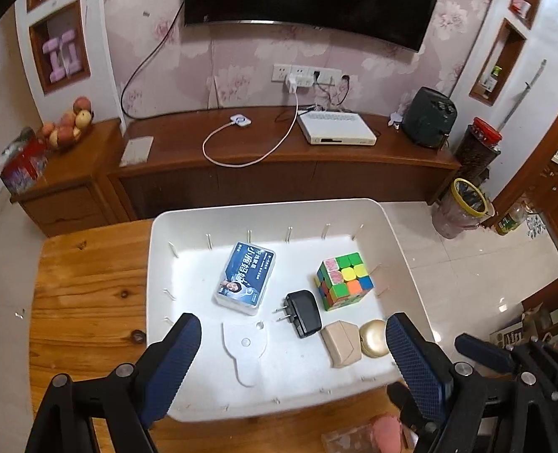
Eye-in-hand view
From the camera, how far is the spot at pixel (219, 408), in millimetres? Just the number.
238

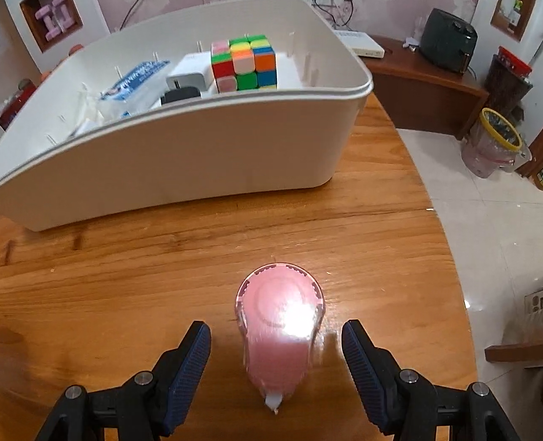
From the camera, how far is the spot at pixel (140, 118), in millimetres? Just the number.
103

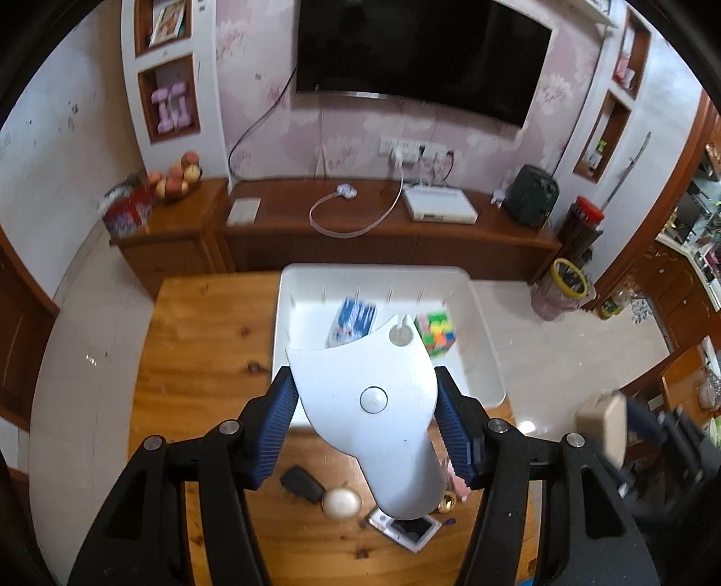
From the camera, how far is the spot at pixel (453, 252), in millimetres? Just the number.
1215

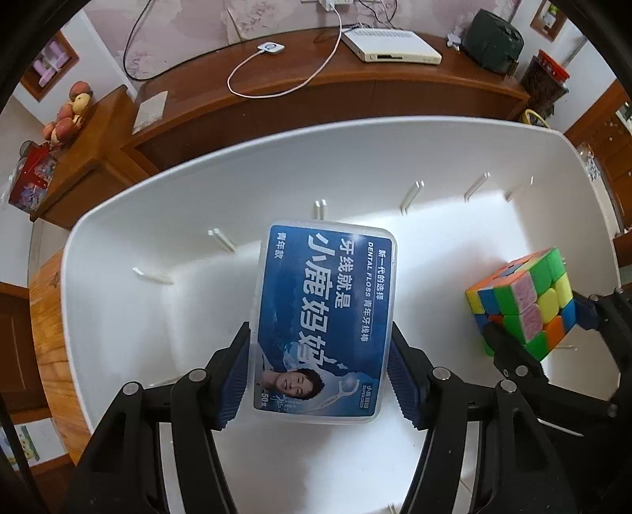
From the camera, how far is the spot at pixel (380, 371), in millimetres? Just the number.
94

